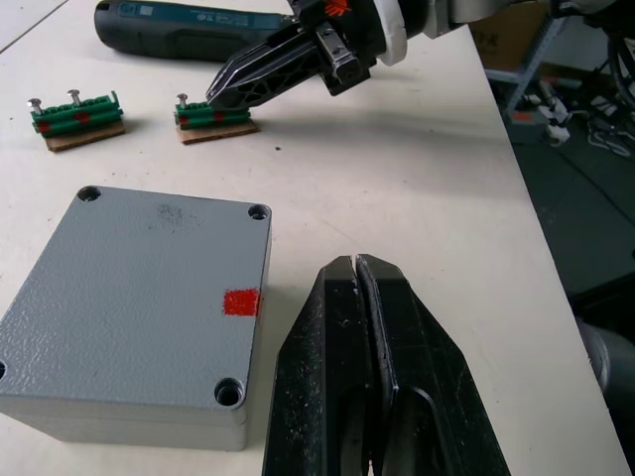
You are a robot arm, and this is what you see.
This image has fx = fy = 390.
Prompt: Is the surface at column 502, row 344 at less than 15 inches from the camera?
Response: Yes.

Prompt: i need the depth for the box seen at column 138, row 308
(in inches)
Response: 4.6 inches.

Prompt: Of the surface at column 23, row 436 and the surface at column 372, row 272, which is a longer way from the camera?
Response: The surface at column 23, row 436.

Prompt: Along the viewing direction, how far away is the surface at column 115, row 129, in inches?
Response: 9.5 inches.

Prompt: what is distance of the surface at column 307, row 20 to the camera
(in inches)
Response: 8.4 inches.

Prompt: Say how far the box seen at column 138, row 308 is from the surface at column 115, row 129. (in inches)
Response: 6.7 inches.

Prompt: Depth to the surface at column 194, row 161, please. (in inches)
Response: 9.4 inches.

